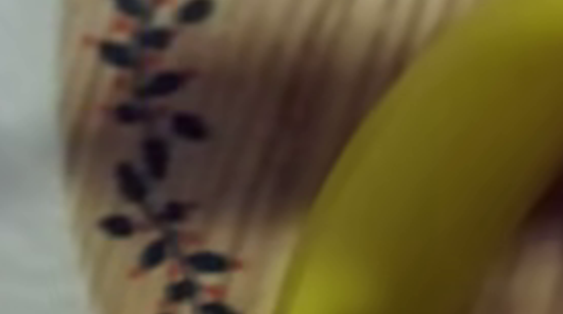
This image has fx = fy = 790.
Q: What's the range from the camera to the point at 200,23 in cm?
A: The point at 200,23 sits about 16.1 centimeters away.
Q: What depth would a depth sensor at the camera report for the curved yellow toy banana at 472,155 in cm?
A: It's roughly 13.4 centimeters from the lens.
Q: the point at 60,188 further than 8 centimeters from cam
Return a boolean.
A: true
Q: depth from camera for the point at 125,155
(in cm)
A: 16.8 centimeters, roughly.
